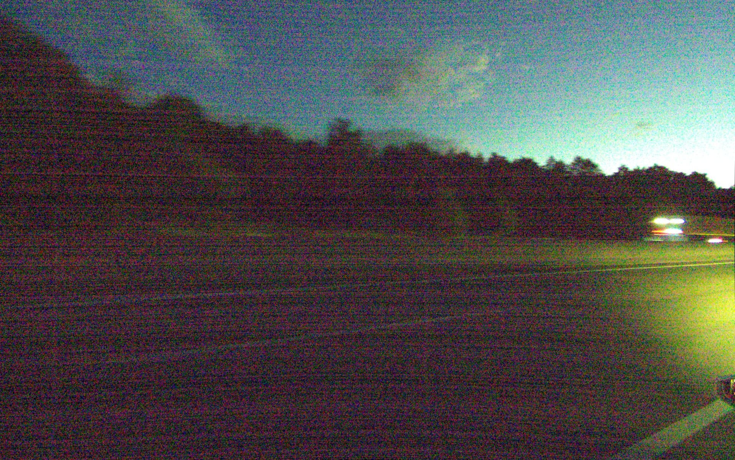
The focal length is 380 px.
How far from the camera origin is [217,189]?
99.0 feet

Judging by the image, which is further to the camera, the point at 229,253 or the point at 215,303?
the point at 229,253

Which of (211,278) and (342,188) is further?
(342,188)

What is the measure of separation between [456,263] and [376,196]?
53508 millimetres

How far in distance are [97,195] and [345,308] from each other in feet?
87.5

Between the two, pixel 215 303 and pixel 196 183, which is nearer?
pixel 215 303

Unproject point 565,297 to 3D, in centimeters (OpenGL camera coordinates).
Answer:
(448, -142, -864)

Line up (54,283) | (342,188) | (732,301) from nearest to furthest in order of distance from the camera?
(54,283) < (732,301) < (342,188)

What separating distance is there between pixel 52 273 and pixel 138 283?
1510 mm

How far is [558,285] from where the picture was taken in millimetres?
10655

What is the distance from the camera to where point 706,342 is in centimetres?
536

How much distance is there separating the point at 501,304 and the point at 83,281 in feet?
28.3

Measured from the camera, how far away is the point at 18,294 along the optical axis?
7215 millimetres

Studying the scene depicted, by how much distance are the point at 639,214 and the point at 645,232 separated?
337cm

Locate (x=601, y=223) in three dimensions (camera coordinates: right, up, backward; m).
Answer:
(44.33, 1.74, -72.31)

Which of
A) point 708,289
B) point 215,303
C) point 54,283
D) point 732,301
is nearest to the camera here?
point 215,303

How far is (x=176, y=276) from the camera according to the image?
342 inches

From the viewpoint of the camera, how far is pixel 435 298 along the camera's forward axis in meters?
8.07

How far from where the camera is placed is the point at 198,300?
735 cm

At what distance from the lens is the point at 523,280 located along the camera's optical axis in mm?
11325

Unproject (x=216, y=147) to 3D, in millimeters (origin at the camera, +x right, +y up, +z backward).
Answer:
(-21821, 11705, -53528)

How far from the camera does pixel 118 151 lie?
26.5m

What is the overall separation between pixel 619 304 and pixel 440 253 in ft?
19.0
